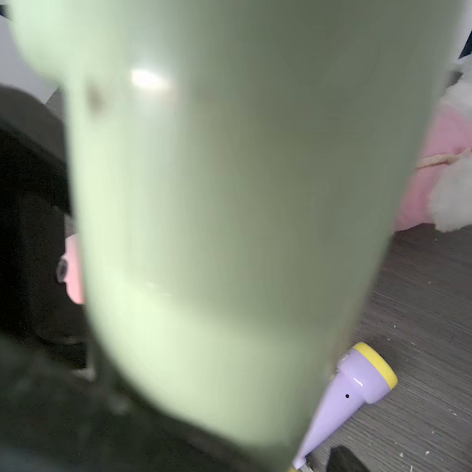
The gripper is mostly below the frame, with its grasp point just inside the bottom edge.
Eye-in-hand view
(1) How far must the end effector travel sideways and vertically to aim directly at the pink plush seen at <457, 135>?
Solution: Relative to where the gripper currently aims, the pink plush seen at <457, 135> lies 195 millimeters right and 71 millimeters up.
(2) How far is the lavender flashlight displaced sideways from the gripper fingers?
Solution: I need to move sideways to line up with the lavender flashlight, and the move is 125 millimeters right.
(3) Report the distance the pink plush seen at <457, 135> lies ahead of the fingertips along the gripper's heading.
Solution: In the pointing direction, the distance still to close between the jaws and the pink plush seen at <457, 135> is 223 millimeters.
